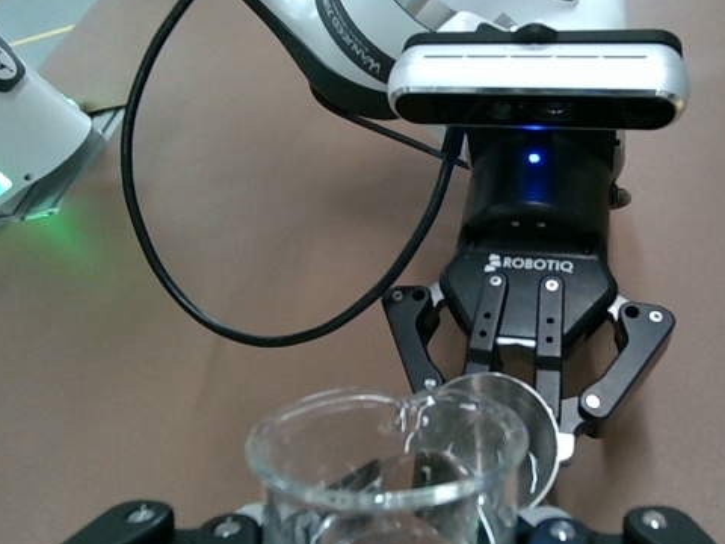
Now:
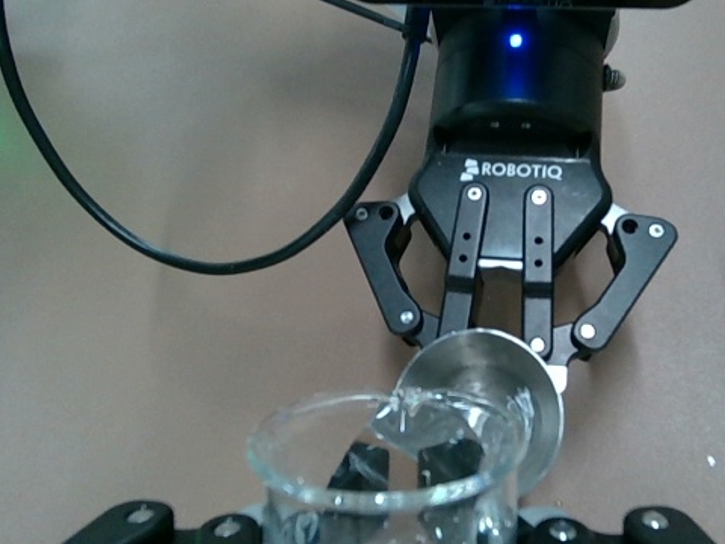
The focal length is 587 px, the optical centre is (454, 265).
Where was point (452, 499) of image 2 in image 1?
moved
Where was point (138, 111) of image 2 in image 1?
[206, 231]
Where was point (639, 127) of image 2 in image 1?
[654, 260]
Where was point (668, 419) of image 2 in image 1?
hidden
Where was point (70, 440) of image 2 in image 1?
hidden
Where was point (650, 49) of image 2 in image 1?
[664, 192]
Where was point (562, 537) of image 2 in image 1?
on the gripper
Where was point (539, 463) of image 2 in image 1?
out of view
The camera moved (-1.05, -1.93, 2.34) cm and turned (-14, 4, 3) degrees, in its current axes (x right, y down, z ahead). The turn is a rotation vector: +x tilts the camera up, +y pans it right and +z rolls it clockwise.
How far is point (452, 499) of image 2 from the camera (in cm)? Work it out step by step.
In image 1: it moved, so can't triangulate
Depth by eye ≈ 10.4 cm
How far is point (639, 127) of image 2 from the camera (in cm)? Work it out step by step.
In image 1: (654, 260)
Lens distortion: small
With the camera's turn undone = (654, 260) rotated by (14, -4, -3) degrees = (611, 105)
Parallax in x = 611 - 639 = -28 px
Pixels from centre = 611 - 454 = 157 px
Depth = (focal length * move right - pixels from centre * move ahead) / parallax = (587 * (-1.05) - 157 * 2.34) / (-28) = (-616.35 - 367.38) / (-28) = -983.73 / (-28) = 35.1 cm
